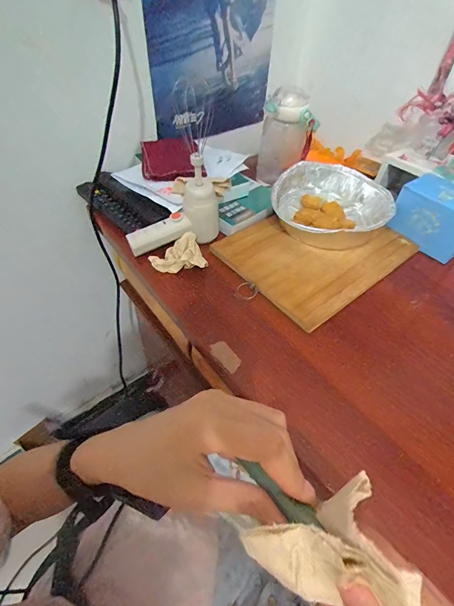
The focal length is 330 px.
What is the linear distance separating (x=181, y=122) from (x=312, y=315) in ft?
1.556

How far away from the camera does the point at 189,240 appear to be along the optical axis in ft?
1.596

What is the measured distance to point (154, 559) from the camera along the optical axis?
1.243ft

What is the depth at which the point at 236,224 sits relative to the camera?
0.547 m

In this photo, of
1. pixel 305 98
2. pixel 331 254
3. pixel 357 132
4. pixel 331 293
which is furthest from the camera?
pixel 357 132

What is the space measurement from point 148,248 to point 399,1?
0.601 meters

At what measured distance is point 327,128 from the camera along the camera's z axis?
2.311 feet

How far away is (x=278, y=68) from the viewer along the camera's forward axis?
2.182ft

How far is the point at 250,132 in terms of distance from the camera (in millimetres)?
766

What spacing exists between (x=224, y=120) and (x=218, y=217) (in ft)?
1.054

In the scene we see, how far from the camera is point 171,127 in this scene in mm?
642

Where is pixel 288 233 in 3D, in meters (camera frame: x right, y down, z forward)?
(0.099, -0.113, 0.539)

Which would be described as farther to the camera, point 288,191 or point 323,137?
point 323,137

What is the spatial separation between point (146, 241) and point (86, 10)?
0.284 m

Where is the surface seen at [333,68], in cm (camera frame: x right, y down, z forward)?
(20.8, -45.9, 64.8)

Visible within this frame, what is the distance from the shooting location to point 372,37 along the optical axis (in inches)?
23.78

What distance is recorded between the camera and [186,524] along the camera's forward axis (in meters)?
0.429

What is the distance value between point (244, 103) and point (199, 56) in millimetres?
150

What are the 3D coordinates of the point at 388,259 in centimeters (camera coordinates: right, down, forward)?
(24.9, -6.7, 51.0)

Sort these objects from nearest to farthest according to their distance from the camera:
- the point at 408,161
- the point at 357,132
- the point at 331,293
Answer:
1. the point at 331,293
2. the point at 408,161
3. the point at 357,132

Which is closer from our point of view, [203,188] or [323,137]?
[203,188]

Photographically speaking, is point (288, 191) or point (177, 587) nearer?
point (177, 587)

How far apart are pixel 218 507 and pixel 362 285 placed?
37.7cm
